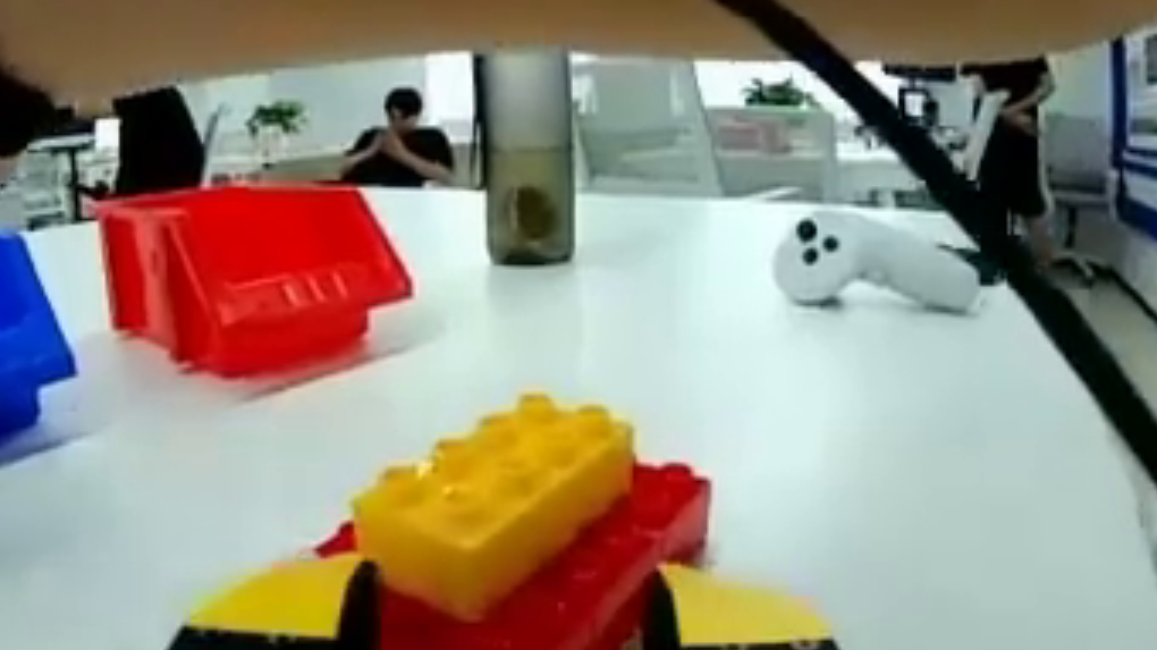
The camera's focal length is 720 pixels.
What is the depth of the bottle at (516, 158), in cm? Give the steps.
Physical size ≈ 7.2 cm
Edge pixels: (481, 160), (573, 156)
Size in pixels = sqrt((573 - 481)^2 + (160 - 156)^2) = 92 px
Depth = focal length * physical size / size in pixels = 720 * 7.2 / 92 = 56.3 cm
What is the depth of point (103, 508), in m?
0.194
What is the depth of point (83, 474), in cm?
21.6
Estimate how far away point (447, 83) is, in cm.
511.7
